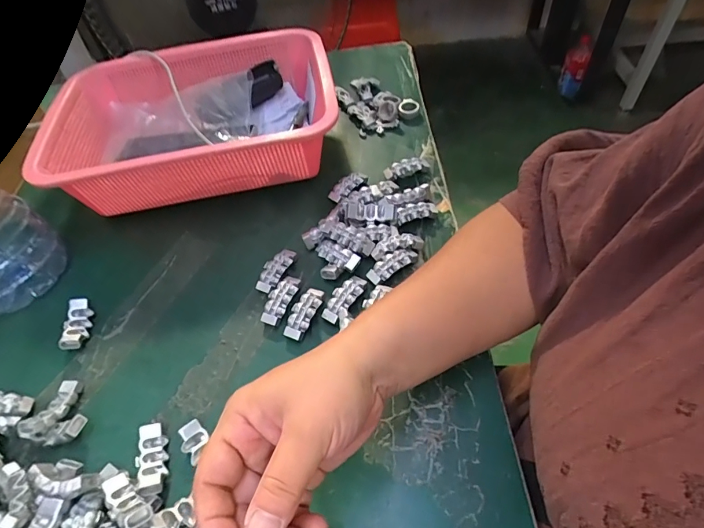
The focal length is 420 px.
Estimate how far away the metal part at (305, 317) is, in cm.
35.5
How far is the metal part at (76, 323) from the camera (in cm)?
36.9
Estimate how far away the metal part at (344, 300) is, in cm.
35.6
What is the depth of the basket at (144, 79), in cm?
47.9
